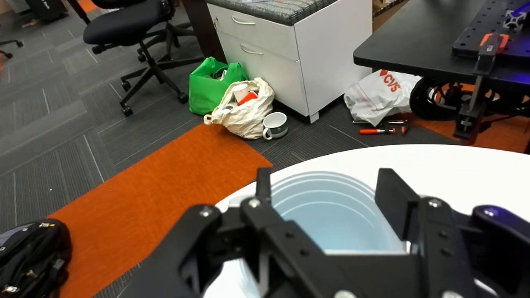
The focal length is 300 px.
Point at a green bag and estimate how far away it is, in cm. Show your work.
Location: (202, 95)
Opposite edges: (188, 102), (235, 62)
Size in pixels = sqrt((235 - 188)**2 + (102 - 62)**2) = 62 px
Real size ~ 34.3 cm
Depth = focal length * real size / size in pixels = 300 * 34.3 / 62 = 166.0 cm
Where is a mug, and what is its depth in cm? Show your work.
Location: (278, 131)
Opposite edges: (275, 112), (275, 138)
Size in pixels = 138 - 112 = 26 px
Real size ~ 12.9 cm
Depth = focal length * real size / size in pixels = 300 * 12.9 / 26 = 148.8 cm
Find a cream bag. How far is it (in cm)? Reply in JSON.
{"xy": [246, 117], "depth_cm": 140.8}
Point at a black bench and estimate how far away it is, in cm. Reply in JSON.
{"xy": [410, 50], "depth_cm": 47.2}
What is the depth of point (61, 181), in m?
1.54
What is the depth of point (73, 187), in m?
1.49
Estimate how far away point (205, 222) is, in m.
0.11
